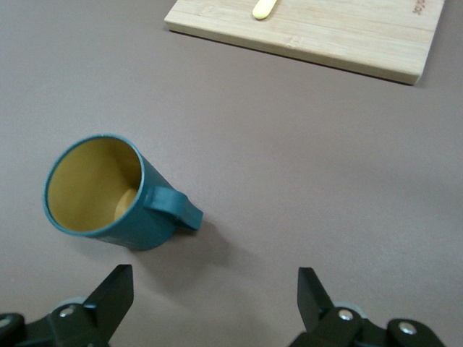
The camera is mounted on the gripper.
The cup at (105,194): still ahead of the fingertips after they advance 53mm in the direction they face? Yes
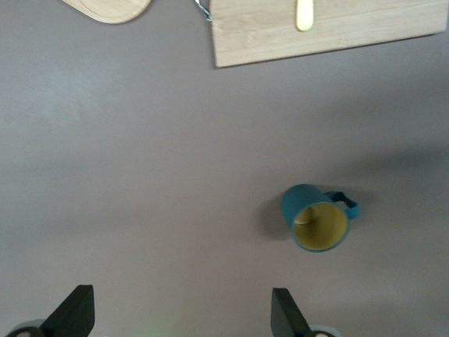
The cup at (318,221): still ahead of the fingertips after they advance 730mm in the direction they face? No
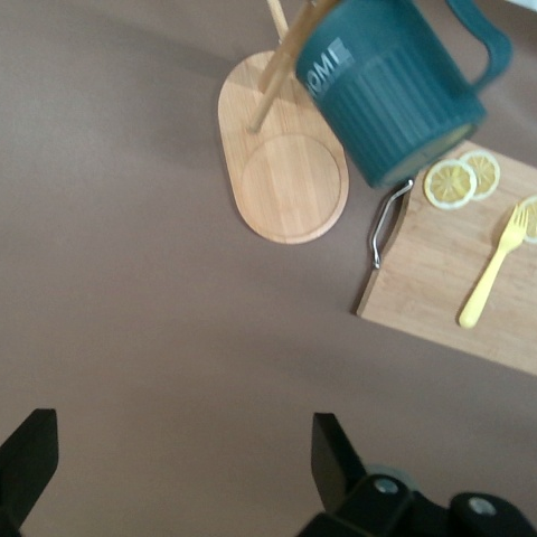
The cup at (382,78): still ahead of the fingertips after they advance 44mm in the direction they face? Yes
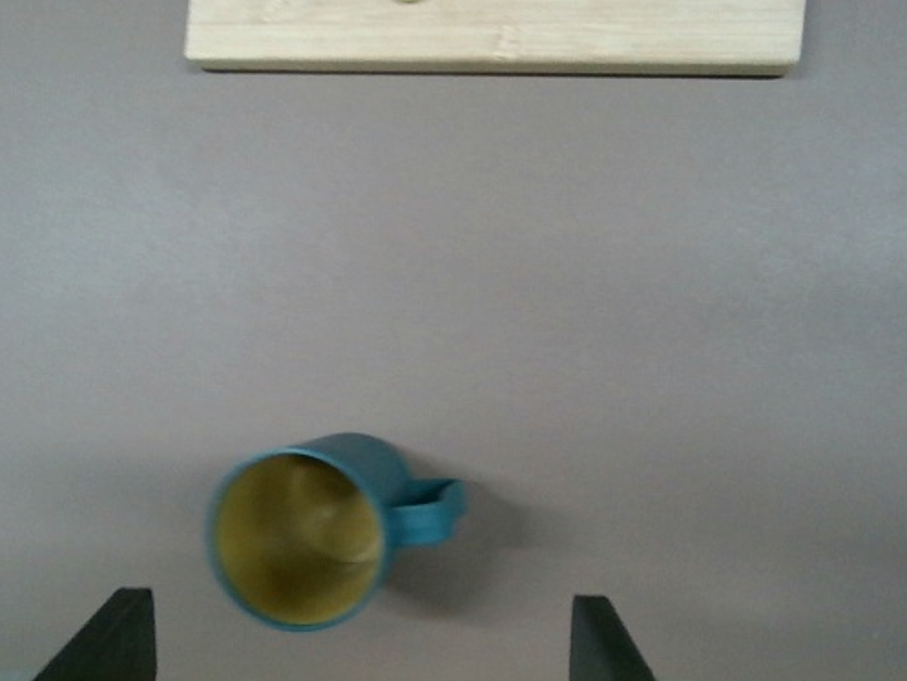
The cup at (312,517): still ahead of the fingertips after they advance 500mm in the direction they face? No
